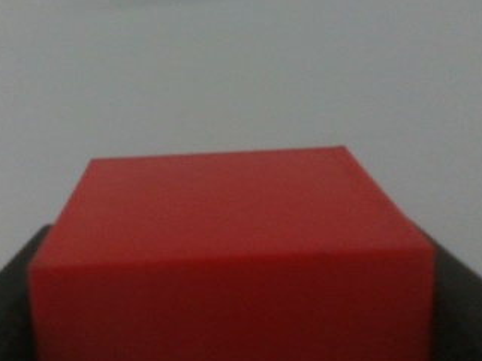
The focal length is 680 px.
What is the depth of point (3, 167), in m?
0.228
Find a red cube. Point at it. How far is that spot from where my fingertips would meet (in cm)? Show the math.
Where the fingertips would meet: pixel (227, 277), depth: about 11.9 cm
Red cube: pixel (226, 259), depth: about 9.5 cm
Ahead = object depth - fingertip depth = 9.5 - 11.9 = -2.4 cm
Right of the fingertips: about -0.1 cm
Down from the fingertips: about -0.9 cm
Distance = sqrt(ahead^2 + right^2 + down^2) = sqrt((-2.4)^2 + (-0.1)^2 + (-0.9)^2) = 2.6 cm
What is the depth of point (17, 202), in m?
0.229
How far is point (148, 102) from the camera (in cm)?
23.0
